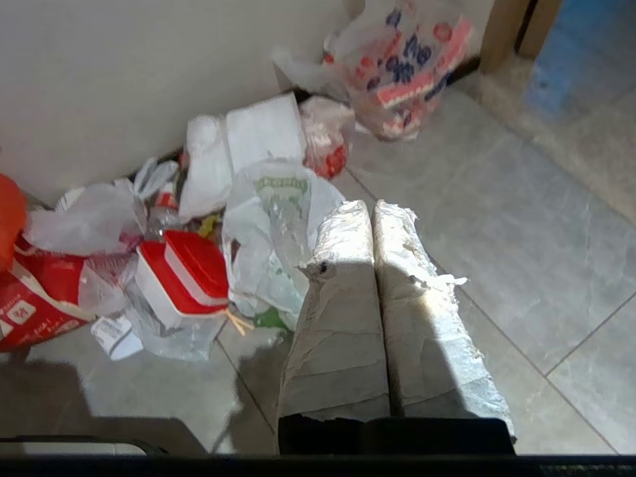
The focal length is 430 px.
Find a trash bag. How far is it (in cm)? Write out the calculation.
Pixel: (281, 199)
Opposite edges: (241, 312), (298, 164)
Span in the image = √((298 − 241)² + (312 − 164)²) = 159 px
Real span ≈ 25.9 cm
Distance from the camera = focal length × real span / span in the image = 430 × 25.9 / 159 = 70.0 cm
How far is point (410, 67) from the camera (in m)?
0.850
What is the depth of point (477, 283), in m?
0.800
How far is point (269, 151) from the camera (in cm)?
79.6
